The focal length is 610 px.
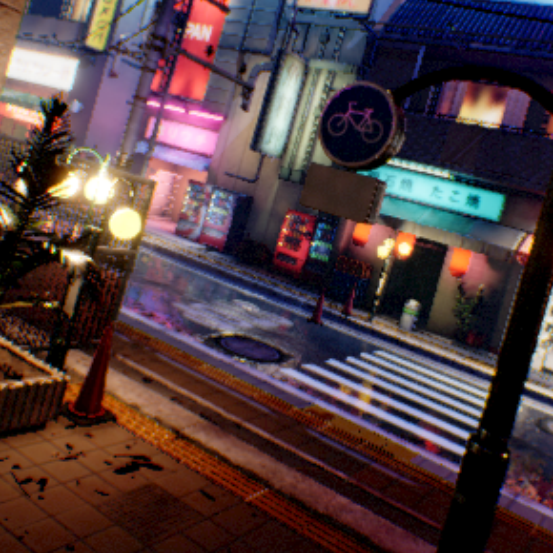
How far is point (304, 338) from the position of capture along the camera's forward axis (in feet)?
41.6

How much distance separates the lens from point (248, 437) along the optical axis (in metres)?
6.24

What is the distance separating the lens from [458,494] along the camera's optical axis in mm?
3340

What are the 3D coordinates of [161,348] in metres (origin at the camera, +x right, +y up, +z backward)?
(-1.56, -0.94, -8.85)

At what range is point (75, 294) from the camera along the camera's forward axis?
6251 mm

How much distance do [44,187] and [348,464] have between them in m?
4.07

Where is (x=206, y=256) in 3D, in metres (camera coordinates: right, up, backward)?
(-2.05, 0.71, -19.04)

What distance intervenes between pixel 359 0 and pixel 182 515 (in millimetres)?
18215

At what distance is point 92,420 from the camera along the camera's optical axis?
5.55 meters

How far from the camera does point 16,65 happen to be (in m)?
26.3

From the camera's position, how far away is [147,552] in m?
4.12

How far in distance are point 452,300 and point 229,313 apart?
653cm

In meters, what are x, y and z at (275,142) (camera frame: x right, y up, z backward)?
(0.02, 4.52, -19.92)

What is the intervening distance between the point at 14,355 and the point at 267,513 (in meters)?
2.55

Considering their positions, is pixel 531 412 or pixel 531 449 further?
pixel 531 412

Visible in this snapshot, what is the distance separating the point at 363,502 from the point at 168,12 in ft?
22.6

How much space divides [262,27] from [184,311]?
12.9 meters

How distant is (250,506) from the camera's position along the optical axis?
4.96m

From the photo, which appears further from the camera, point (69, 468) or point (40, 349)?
point (40, 349)

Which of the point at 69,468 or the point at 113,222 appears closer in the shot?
the point at 69,468

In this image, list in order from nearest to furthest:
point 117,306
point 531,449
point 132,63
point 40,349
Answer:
point 40,349 < point 117,306 < point 531,449 < point 132,63

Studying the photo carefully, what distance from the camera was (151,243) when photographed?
18.8 meters

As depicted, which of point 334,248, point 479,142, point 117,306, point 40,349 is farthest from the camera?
point 334,248
